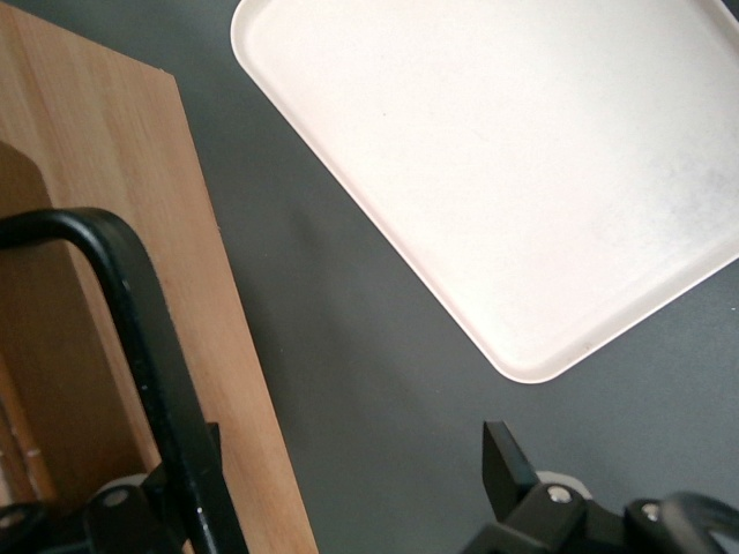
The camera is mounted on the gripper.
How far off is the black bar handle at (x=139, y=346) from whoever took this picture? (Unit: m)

roughly 0.10 m

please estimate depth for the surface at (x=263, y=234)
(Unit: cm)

roughly 39 cm

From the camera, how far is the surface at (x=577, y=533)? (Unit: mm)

roughly 86 mm

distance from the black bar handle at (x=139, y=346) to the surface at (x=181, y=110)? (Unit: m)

roughly 0.18 m

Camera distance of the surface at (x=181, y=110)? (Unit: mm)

roughly 237 mm

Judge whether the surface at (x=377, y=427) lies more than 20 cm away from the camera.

yes

